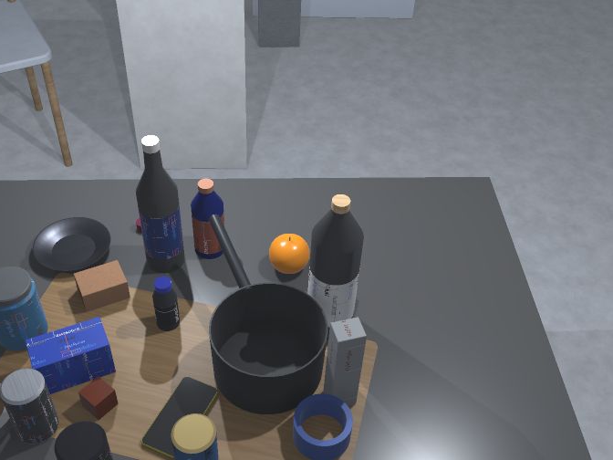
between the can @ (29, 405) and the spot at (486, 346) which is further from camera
The spot at (486, 346).
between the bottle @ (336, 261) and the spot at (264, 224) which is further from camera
The spot at (264, 224).
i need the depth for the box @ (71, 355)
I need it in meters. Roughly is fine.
1.2m.
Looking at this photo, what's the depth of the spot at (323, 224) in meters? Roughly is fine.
1.2m.
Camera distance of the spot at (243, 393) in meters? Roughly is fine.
1.2m.
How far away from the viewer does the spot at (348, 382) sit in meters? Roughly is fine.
1.2m.
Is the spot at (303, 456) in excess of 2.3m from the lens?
No.
